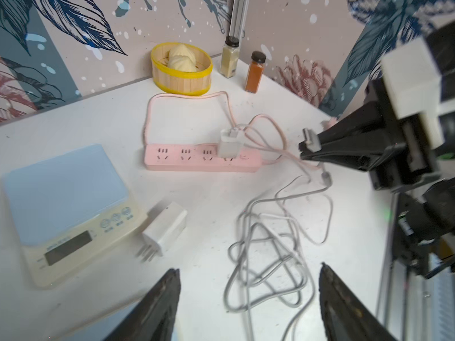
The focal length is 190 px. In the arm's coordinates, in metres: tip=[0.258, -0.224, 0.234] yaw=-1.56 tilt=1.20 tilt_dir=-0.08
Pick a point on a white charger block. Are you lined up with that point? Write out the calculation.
White charger block: pixel (160, 235)
Spot straight below the gripper: (210, 321)
Error right in the image ≈ -0.079 m
Error up in the image ≈ 0.081 m
Image right, in the arm's axes = (cos(yaw), sin(yaw)) = (cos(-1.56), sin(-1.56)) = (0.011, -1.000)
Image up, in the arm's axes = (-sin(yaw), cos(yaw)) = (1.000, 0.011)
Move = error right × image right + error up × image up = -0.079 × (0.011, -1.000) + 0.081 × (1.000, 0.011) = (0.080, 0.080) m
Target = tip + move = (0.258, -0.224) + (0.080, 0.080) = (0.338, -0.144) m
Distance to move = √(0.080² + 0.080²) = 0.113 m
Lined up (within 0.02 m)? 0.113 ≥ 0.02, so no
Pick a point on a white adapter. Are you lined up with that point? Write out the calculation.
White adapter: pixel (233, 136)
Spot straight below the gripper: (210, 321)
Error right in the image ≈ 0.005 m
Error up in the image ≈ 0.244 m
Image right, in the arm's axes = (cos(yaw), sin(yaw)) = (cos(-1.56), sin(-1.56)) = (0.011, -1.000)
Image up, in the arm's axes = (-sin(yaw), cos(yaw)) = (1.000, 0.011)
Move = error right × image right + error up × image up = 0.005 × (0.011, -1.000) + 0.244 × (1.000, 0.011) = (0.244, -0.002) m
Target = tip + move = (0.258, -0.224) + (0.244, -0.002) = (0.502, -0.226) m
Distance to move = √(0.244² + (-0.002)²) = 0.244 m
Lined up (within 0.02 m)? 0.244 ≥ 0.02, so no
